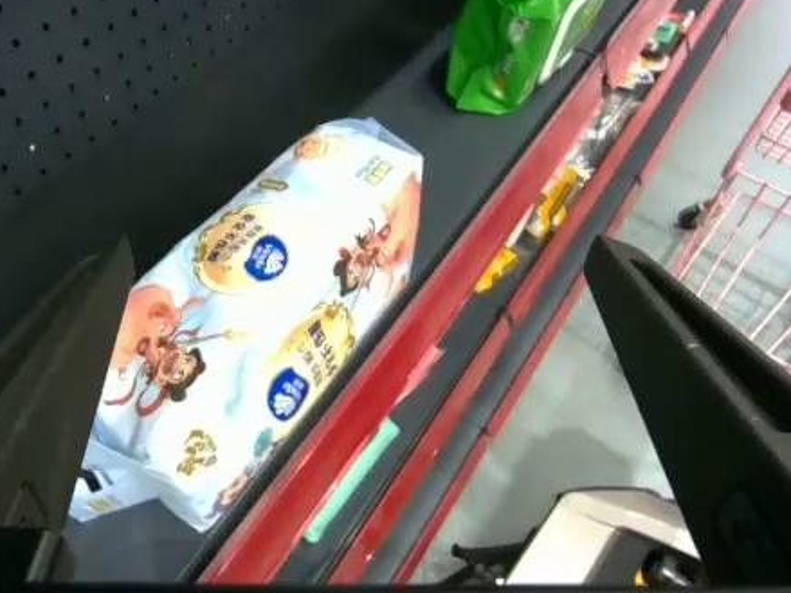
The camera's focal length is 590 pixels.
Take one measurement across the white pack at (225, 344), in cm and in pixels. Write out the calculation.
Physical span ≈ 26.2 cm
Edge pixels: (92, 518), (389, 132)
Span in the image = √((389 − 92)² + (518 − 132)²) = 487 px
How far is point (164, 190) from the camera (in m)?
0.473
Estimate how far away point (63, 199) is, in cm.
47.2
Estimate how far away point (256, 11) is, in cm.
58.0
